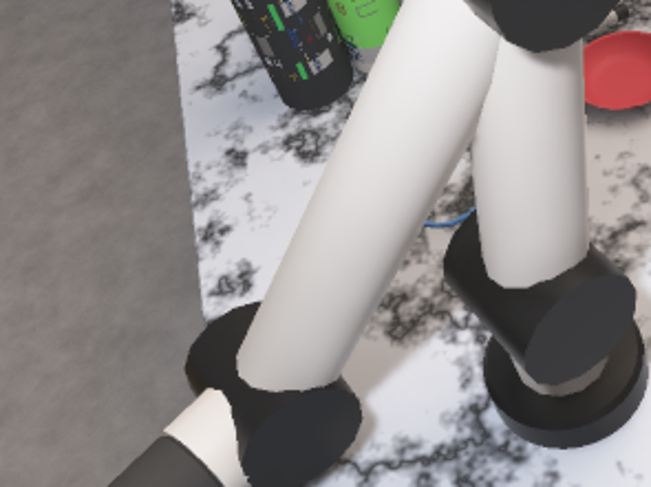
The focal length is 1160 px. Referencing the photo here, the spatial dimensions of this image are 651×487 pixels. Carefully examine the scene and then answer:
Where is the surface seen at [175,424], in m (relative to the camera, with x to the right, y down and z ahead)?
(-0.097, 0.119, 0.811)

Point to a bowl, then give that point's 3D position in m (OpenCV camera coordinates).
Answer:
[627, 69], at (0.272, -0.157, 1.014)

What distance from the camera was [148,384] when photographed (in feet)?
6.676

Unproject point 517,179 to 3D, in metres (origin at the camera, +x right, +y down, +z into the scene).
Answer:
(0.108, -0.036, 0.648)

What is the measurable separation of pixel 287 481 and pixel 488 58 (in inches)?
14.51

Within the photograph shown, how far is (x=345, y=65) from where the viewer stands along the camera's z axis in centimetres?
111.5

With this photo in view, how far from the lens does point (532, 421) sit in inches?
31.45

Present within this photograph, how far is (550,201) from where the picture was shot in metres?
0.660

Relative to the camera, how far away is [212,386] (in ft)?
2.696

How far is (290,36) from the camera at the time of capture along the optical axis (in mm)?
1054

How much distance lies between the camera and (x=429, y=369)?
897mm

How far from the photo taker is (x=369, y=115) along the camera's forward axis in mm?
639
